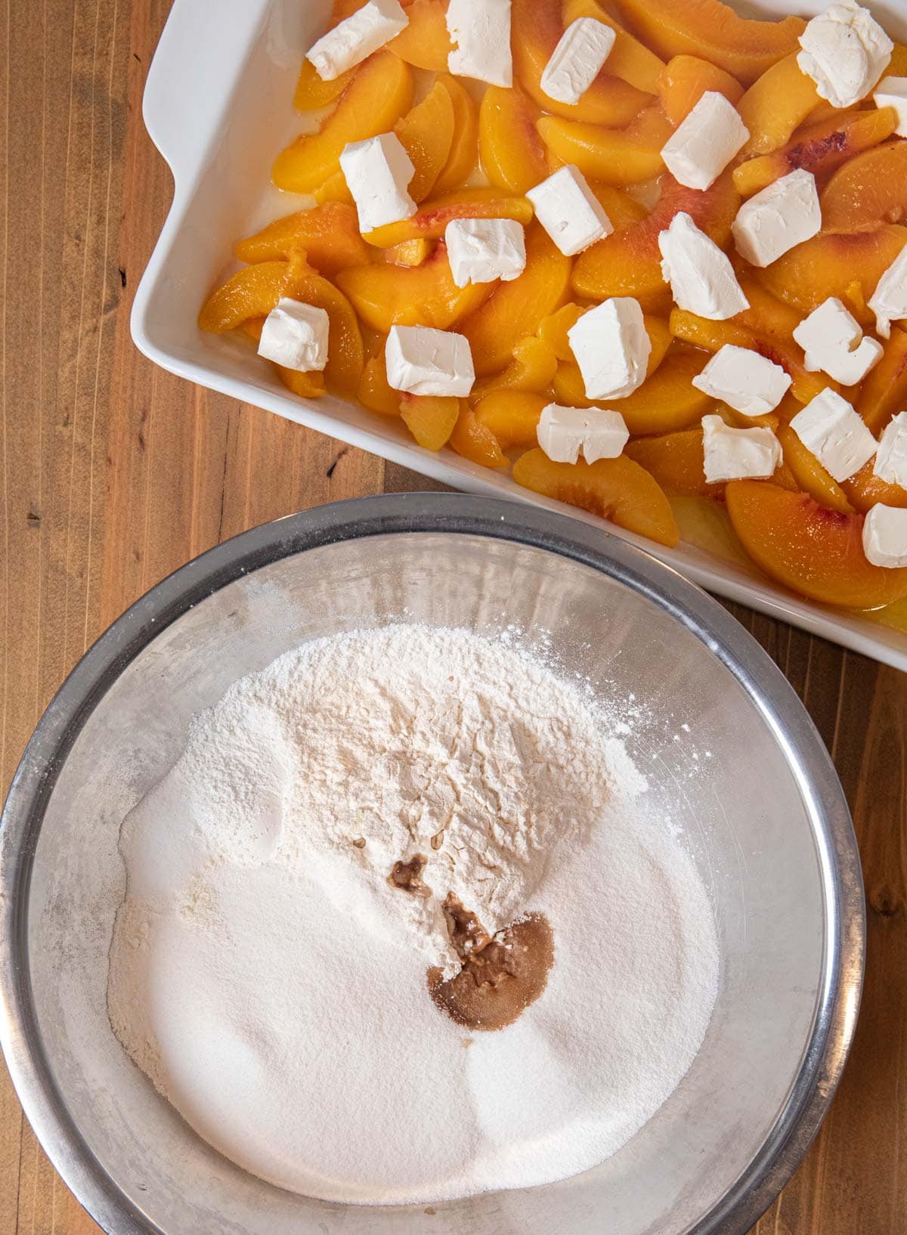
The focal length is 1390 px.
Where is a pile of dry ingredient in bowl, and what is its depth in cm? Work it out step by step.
Position in the image: (409, 927)
Endpoints: (122, 827), (706, 1026)
Span in pixels = sqrt((706 - 122)**2 + (1026 - 827)**2) = 617 px
Actual span ~ 19.6 cm
Depth = focal length * actual span / span in pixels = 1390 * 19.6 / 617 = 44.2 cm
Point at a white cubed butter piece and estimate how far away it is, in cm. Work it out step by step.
Position in the image: (700, 272)
Endpoints: (671, 220), (729, 317)
Span in pixels = sqrt((729 - 671)**2 + (317 - 220)**2) = 113 px
Actual span ~ 3.7 cm
Depth = focal length * actual span / span in pixels = 1390 * 3.7 / 113 = 45.5 cm
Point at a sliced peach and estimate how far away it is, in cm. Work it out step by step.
Position in the image: (451, 210)
Endpoints: (365, 237), (527, 198)
Span in pixels = sqrt((527 - 365)**2 + (237 - 198)**2) = 167 px
Actual span ~ 5.6 cm
Depth = focal length * actual span / span in pixels = 1390 * 5.6 / 167 = 46.6 cm
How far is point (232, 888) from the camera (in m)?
0.44
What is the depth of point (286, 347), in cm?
45.5
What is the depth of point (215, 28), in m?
0.46
